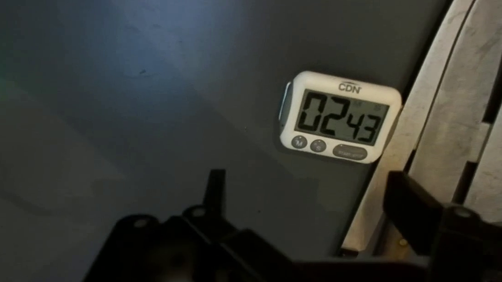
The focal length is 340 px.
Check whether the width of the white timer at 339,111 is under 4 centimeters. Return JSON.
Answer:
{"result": false}
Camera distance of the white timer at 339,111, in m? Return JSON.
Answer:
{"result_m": 0.25}
